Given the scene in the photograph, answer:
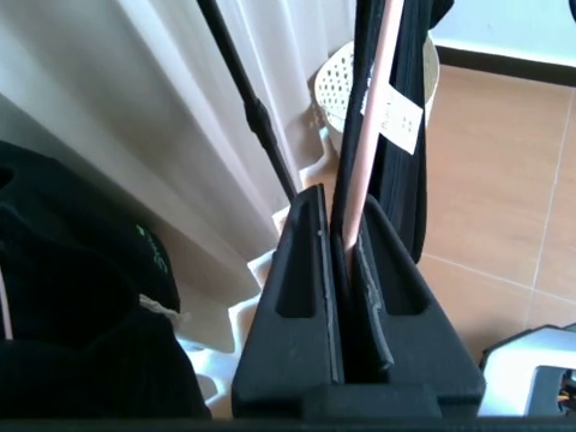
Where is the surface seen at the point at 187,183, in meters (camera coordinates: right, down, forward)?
(-0.211, -0.070, 0.839)

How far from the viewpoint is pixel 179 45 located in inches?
26.43

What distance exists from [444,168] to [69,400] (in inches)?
52.18

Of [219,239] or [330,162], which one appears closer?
[219,239]

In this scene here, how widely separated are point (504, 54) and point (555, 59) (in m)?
0.16

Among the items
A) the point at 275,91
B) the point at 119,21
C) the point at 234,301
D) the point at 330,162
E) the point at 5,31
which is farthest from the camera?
the point at 330,162

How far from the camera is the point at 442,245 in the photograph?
1233mm

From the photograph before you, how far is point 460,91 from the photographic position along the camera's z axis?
57.82 inches

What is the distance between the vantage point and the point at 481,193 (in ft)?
4.19

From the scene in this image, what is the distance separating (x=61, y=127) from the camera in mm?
502

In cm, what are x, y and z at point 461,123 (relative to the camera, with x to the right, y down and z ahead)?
(63.9, -34.3, 141.0)

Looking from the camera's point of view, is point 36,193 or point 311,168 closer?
point 36,193

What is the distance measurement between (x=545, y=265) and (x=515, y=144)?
0.44 meters

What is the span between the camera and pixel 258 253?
1.30 m

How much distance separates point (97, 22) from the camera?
0.53 meters

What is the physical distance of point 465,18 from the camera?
132.9 cm

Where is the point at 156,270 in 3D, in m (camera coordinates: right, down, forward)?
(-0.204, 0.085, 0.619)

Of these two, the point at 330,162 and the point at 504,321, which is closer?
the point at 504,321

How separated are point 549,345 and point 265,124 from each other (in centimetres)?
77.4

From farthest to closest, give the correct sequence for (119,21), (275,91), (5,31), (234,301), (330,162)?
(330,162) > (234,301) > (275,91) > (119,21) > (5,31)

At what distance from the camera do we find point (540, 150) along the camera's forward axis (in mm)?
1295

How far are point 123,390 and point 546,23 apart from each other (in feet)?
5.04

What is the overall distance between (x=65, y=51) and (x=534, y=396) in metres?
1.03
